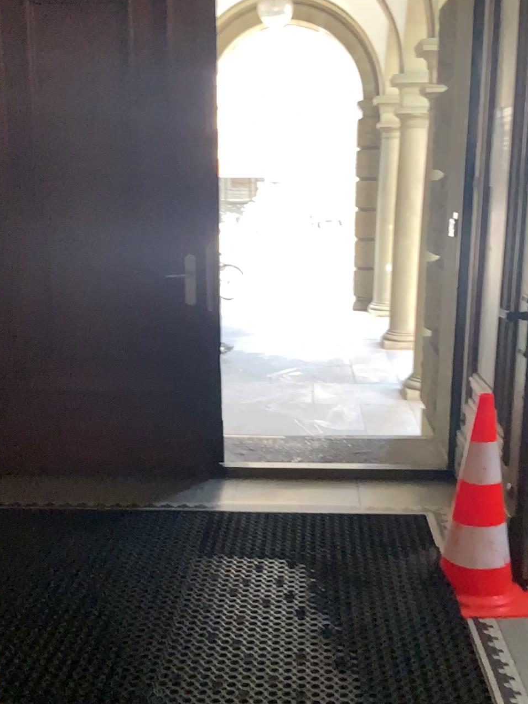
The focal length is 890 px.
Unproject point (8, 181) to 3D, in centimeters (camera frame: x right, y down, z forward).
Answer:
(-122, -81, 430)

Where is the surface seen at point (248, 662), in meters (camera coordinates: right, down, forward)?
(-0.05, 0.97, 2.71)

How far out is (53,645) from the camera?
9.20ft

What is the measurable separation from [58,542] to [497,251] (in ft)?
7.17

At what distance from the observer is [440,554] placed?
328 centimetres

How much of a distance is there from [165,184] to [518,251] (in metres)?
1.83

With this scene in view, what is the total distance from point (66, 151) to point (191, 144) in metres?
0.60

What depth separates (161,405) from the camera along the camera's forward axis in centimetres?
441

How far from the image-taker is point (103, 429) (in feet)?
14.6

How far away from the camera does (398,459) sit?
4.53 m

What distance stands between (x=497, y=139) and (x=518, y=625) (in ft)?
6.34

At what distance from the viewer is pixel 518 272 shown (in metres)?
3.03

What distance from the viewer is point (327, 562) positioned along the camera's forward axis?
344cm

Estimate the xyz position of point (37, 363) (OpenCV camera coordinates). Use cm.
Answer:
(-113, 6, 444)

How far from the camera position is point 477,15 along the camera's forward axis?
3724 mm

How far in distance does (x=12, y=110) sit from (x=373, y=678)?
3.05 meters

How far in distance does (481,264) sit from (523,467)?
42.1 inches

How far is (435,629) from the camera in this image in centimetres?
289
